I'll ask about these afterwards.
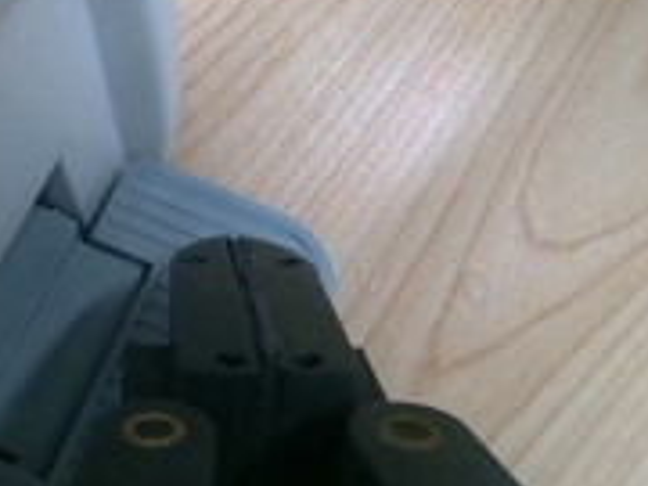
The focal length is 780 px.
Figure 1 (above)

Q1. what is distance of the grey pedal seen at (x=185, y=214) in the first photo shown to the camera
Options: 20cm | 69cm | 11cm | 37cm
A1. 11cm

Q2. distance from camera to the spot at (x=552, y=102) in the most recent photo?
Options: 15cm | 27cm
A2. 15cm

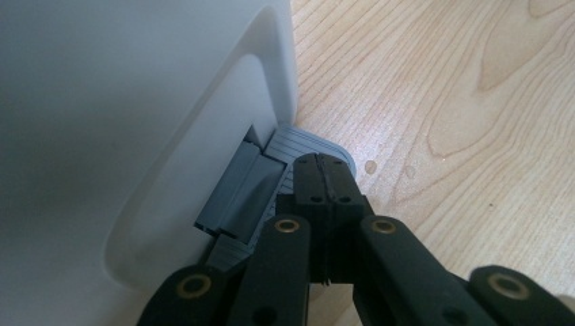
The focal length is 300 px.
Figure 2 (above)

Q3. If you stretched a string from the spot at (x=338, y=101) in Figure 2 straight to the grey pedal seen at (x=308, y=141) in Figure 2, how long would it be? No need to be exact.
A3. 3cm

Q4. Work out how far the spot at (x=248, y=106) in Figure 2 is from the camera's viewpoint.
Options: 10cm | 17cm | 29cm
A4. 10cm

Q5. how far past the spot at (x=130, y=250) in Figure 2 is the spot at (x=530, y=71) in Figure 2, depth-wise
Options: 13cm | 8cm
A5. 8cm

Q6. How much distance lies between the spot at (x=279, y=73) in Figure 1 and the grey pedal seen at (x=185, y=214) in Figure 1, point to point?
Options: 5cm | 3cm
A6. 5cm

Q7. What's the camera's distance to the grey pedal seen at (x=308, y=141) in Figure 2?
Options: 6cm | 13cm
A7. 13cm

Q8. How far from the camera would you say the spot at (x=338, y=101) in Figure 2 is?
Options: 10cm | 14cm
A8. 14cm

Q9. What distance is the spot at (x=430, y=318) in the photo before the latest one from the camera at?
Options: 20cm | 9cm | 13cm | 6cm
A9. 13cm

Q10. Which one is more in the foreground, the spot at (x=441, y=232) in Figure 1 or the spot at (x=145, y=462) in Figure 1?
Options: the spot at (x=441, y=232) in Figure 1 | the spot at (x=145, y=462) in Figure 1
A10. the spot at (x=145, y=462) in Figure 1

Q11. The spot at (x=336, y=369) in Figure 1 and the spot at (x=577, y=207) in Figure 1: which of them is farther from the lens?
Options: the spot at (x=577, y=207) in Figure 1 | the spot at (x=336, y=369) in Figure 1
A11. the spot at (x=577, y=207) in Figure 1

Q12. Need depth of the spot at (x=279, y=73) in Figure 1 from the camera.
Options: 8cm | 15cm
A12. 15cm

